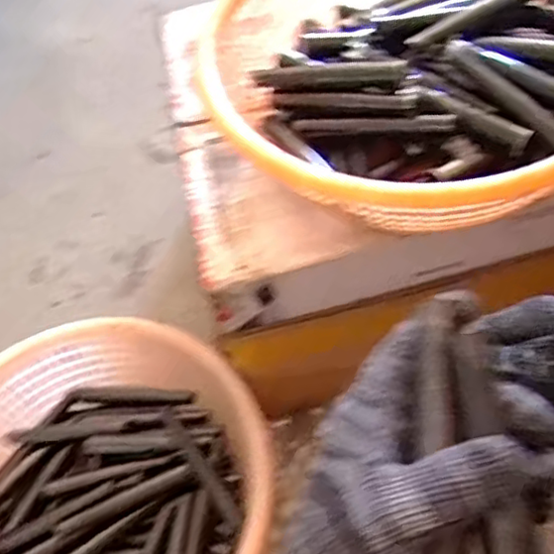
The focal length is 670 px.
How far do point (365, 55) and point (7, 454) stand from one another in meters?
0.62

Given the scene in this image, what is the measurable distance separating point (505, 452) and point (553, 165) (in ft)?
0.94

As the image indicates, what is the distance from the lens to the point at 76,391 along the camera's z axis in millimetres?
844

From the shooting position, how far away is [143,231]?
1.01 meters

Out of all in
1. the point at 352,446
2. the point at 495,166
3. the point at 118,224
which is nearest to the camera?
the point at 352,446

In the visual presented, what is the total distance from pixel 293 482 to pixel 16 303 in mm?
501

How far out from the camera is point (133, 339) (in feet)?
2.65

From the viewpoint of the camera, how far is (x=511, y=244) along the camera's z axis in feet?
2.12

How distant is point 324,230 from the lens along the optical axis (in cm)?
62.8

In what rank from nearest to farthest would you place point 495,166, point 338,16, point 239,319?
1. point 495,166
2. point 239,319
3. point 338,16

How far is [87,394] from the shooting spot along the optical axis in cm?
84.8

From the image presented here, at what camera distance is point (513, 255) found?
0.66 metres

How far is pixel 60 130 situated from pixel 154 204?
9.56 inches

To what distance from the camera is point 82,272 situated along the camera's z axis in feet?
3.32

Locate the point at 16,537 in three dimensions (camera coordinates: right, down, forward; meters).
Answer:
(-0.284, 0.285, 0.765)

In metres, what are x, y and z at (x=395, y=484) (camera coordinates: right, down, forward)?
(0.044, 0.076, 0.248)

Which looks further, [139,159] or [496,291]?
[139,159]

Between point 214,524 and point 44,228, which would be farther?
point 44,228

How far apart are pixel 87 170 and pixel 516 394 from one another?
0.96 m

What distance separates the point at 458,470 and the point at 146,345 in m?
0.61

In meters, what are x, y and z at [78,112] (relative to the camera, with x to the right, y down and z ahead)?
(-0.335, -0.279, 1.146)

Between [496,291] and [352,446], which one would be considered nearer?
[352,446]

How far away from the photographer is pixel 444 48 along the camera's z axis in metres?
0.60
